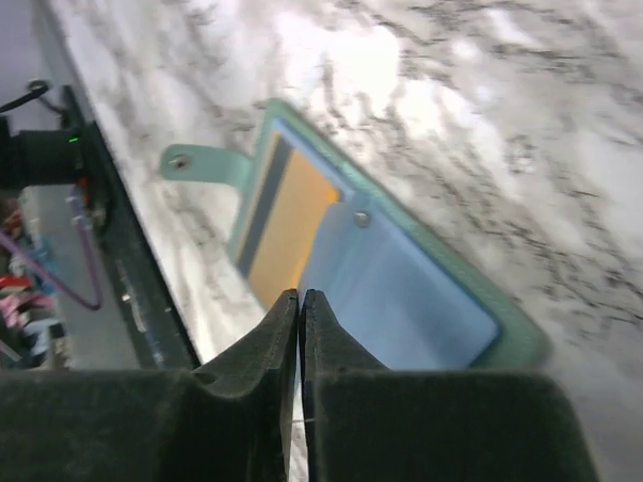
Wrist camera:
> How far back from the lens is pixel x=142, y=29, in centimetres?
about 32.5 cm
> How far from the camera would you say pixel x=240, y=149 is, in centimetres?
about 24.1 cm
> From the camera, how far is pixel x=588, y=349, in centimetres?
about 11.8 cm
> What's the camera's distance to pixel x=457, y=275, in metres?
about 0.146 m
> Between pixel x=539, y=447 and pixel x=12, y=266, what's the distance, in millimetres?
about 2767 mm
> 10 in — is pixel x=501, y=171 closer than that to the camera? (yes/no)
yes
